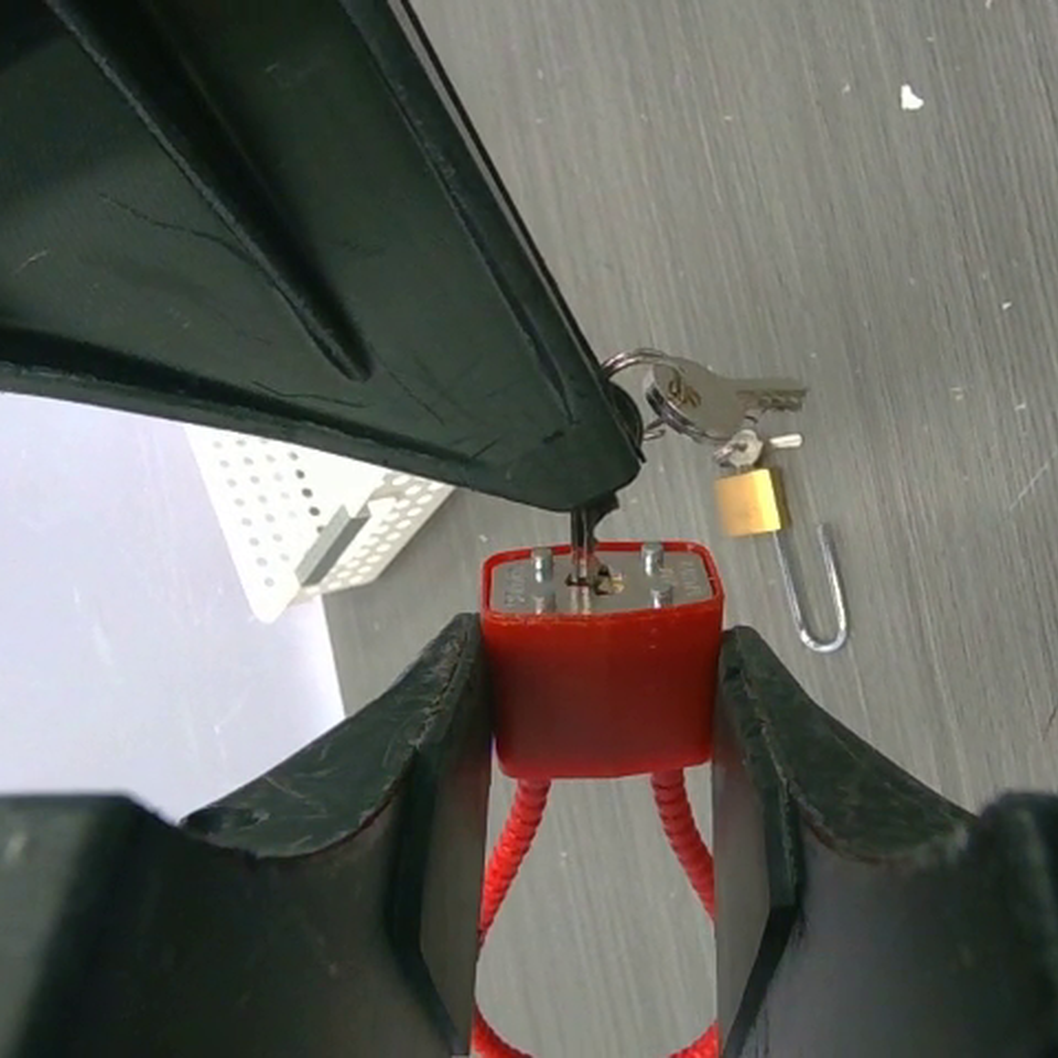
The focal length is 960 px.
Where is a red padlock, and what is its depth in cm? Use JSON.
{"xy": [598, 655], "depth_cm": 12.7}
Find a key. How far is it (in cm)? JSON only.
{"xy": [702, 402], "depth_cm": 13.1}
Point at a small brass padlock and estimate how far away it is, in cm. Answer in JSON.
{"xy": [748, 494], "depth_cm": 39.8}
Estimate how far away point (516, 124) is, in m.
0.480
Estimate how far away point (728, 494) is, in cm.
40.5
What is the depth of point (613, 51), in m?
0.430
